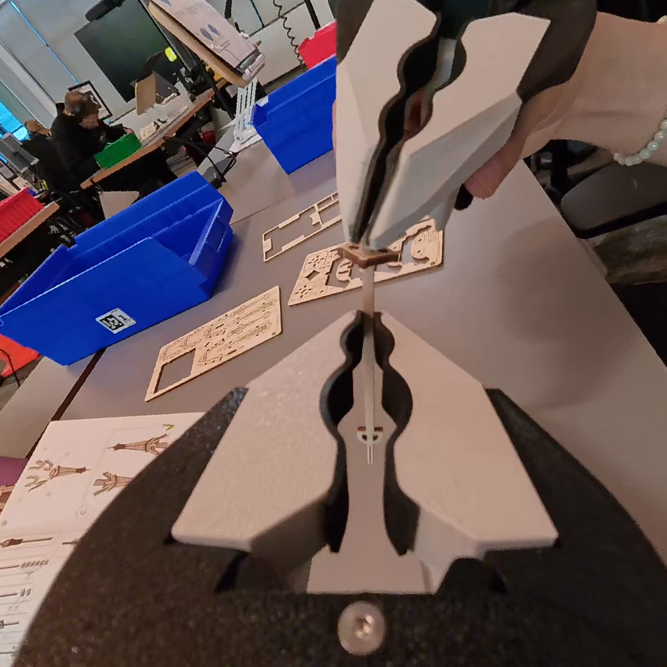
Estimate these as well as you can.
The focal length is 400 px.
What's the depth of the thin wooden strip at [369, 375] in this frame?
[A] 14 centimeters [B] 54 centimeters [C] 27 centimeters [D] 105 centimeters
[A] 14 centimeters
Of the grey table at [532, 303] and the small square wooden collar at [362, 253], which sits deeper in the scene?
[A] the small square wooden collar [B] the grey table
[B] the grey table
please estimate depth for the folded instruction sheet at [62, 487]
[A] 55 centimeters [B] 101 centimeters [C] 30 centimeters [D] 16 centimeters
[C] 30 centimeters
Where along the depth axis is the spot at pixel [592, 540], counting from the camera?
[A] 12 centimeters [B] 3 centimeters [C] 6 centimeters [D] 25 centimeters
[C] 6 centimeters
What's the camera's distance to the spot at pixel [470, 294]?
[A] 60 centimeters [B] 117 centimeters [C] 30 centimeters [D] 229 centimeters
[C] 30 centimeters
